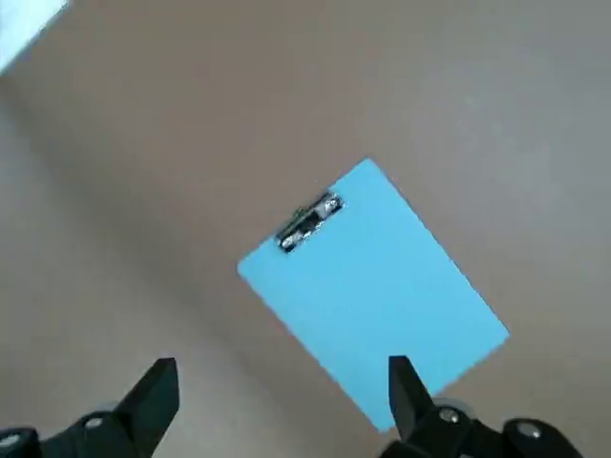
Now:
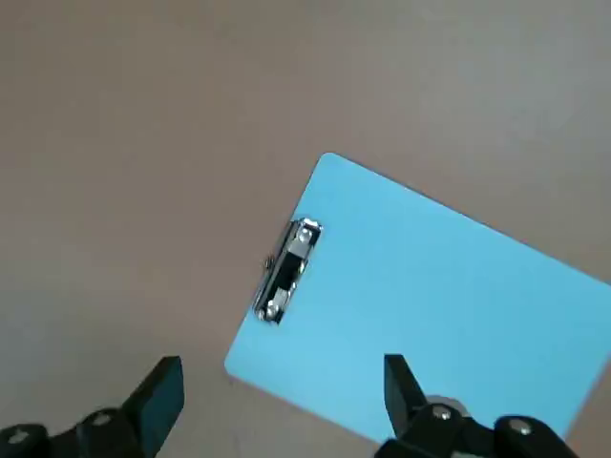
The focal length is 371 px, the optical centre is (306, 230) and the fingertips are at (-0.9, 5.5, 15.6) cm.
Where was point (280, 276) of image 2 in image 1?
[302, 223]
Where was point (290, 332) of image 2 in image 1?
[295, 264]
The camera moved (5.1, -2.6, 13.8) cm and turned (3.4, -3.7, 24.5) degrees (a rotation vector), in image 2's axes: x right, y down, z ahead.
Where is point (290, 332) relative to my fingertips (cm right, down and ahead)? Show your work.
In image 1: (295, 264)
Lens distortion: small
Without the rotation = (295, 264) rotated by (-3.4, 3.7, -24.5) degrees = (338, 282)
Parallax in y = 282 - 332 = -50 px
Pixels from centre = 282 - 230 = 52 px
Depth = (focal length · move down - pixels from centre · move ahead) / parallax = (371 · (-2.6) - 52 · 13.8) / (-50) = (-964.6 - 717.6) / (-50) = -1682.2 / (-50) = 33.6 cm
Right of the camera = (x - centre x) · depth / focal length = (290 - 306) · 33.6 / 371 = -1.4 cm
Down from the camera = (y - centre y) · depth / focal length = (332 - 230) · 33.6 / 371 = 9.2 cm
From the fingertips = (right, down, depth) - fingertips = (-1.4, 9.2, 33.6) - (-0.9, 5.5, 15.6) = (-0.5, 3.7, 18.0) cm
Would closing now pinch that exact spot? no
